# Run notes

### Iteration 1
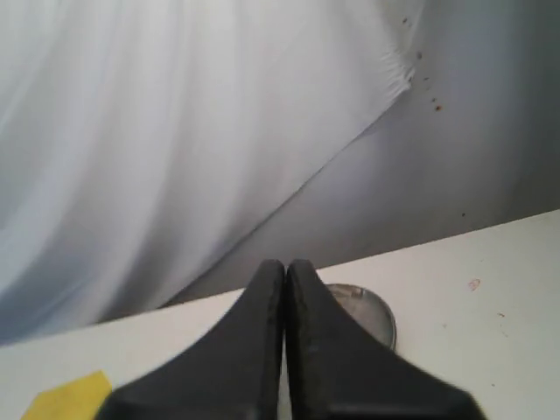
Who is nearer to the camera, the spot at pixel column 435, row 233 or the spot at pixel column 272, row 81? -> spot at pixel column 272, row 81

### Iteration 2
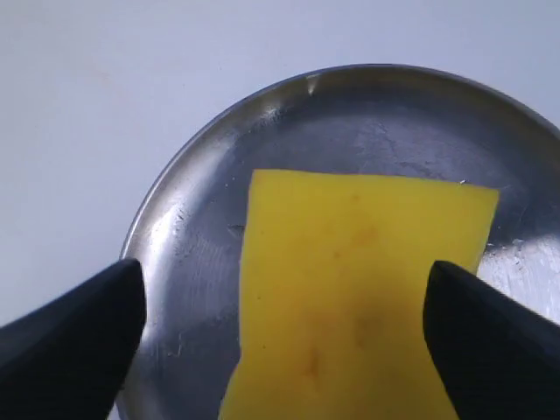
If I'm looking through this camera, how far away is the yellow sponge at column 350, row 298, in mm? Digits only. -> 168
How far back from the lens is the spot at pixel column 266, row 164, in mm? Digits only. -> 265
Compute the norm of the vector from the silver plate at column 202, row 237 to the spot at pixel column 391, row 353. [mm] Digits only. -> 138
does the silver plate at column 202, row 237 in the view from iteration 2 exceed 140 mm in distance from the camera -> yes
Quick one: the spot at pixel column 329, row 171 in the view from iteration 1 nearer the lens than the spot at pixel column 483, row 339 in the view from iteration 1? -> no
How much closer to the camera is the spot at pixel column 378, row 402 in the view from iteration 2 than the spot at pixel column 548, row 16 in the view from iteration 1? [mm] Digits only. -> 551
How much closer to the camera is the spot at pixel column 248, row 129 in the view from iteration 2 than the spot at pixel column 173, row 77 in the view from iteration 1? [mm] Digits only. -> 497
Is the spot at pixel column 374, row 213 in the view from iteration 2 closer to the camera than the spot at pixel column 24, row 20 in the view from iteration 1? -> yes
